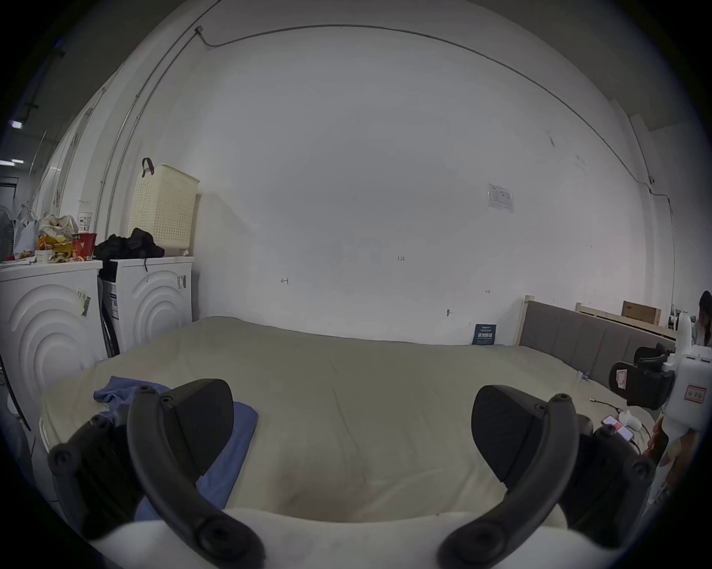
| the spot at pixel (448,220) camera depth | 1.158 metres. |
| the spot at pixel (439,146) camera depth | 1.110 metres. |
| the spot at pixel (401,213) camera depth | 1.154 metres. |
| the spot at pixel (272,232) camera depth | 1.156 metres. |
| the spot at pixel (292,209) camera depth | 1.145 metres. |
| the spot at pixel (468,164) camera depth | 1.121 metres. |
